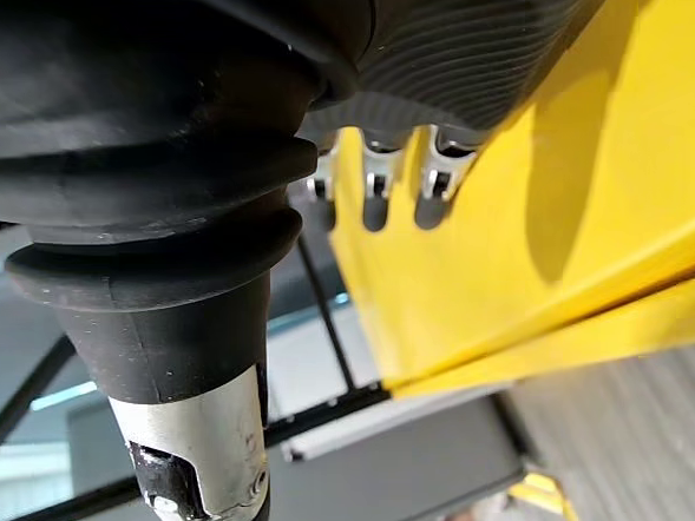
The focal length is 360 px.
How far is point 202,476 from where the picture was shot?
7.3cm

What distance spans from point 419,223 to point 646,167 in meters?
0.10

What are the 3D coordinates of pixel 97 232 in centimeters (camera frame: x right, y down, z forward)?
(-3.8, -0.4, 5.2)

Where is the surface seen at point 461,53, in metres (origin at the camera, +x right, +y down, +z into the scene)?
(0.025, -0.046, 0.083)

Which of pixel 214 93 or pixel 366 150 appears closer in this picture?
pixel 214 93

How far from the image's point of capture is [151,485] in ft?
0.24

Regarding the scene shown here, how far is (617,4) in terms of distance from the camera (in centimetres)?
8.4

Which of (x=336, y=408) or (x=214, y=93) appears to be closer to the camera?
(x=214, y=93)

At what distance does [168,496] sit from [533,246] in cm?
11.6

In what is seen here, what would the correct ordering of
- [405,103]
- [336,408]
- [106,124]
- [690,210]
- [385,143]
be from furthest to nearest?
[336,408], [385,143], [405,103], [690,210], [106,124]

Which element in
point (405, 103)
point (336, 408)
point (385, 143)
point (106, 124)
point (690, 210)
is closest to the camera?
point (106, 124)

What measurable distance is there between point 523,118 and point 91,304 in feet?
0.37

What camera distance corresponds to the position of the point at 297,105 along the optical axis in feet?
0.20

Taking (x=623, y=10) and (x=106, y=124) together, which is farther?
(x=623, y=10)

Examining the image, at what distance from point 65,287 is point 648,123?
4.26 inches

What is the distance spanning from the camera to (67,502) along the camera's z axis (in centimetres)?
59.2

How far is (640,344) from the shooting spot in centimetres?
9.2

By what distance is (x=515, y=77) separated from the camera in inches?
3.70

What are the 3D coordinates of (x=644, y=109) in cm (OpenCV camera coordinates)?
(5.8, -3.0, 7.4)

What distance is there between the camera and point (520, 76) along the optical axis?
0.309 feet

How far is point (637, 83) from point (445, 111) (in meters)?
0.04

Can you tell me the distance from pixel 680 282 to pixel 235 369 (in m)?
0.09

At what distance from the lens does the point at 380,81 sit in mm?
87
